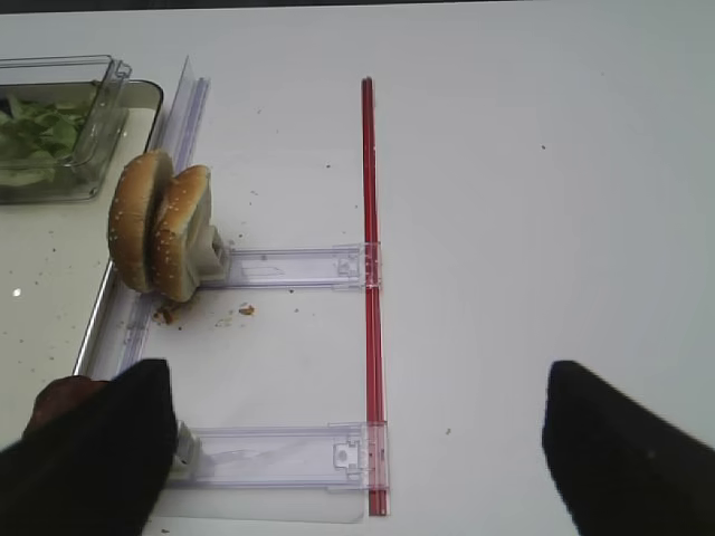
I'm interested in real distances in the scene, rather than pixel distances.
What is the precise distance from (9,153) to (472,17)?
1.487 ft

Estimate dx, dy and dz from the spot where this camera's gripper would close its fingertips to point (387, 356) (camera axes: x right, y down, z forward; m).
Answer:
(0.017, 0.034, 0.228)

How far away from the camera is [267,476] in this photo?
307mm

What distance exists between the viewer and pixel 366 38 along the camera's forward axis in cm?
56.0

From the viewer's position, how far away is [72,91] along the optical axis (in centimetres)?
47.0

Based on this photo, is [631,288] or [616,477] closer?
[616,477]

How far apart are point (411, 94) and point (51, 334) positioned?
1.149ft

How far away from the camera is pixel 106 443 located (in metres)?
0.087

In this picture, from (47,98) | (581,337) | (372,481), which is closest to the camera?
(372,481)

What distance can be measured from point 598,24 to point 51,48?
0.555 m

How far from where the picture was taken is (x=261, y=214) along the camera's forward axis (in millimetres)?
418

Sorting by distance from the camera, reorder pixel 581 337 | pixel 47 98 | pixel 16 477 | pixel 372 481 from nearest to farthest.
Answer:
pixel 16 477 → pixel 372 481 → pixel 581 337 → pixel 47 98

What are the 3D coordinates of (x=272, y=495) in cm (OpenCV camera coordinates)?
(-4.9, 13.4, 30.1)

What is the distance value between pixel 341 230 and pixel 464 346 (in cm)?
12.6

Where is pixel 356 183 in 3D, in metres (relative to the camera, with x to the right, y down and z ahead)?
(-0.003, -0.054, 0.437)

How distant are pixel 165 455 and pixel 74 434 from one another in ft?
0.105

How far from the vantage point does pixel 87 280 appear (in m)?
0.385

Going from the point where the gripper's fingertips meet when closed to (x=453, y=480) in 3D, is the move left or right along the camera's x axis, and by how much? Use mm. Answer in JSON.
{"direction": "right", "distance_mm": 51}

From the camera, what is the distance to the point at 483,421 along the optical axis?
322 millimetres

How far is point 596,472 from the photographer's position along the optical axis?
95 millimetres

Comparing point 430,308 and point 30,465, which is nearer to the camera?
point 30,465

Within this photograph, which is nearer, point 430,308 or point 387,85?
point 430,308

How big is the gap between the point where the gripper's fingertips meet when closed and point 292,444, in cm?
21.6

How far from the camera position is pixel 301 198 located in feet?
1.401

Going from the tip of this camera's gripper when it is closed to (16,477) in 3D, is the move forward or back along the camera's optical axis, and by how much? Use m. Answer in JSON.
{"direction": "back", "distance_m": 0.046}

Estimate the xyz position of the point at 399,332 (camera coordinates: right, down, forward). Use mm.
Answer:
(25, 53, 357)

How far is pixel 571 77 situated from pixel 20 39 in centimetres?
55.2
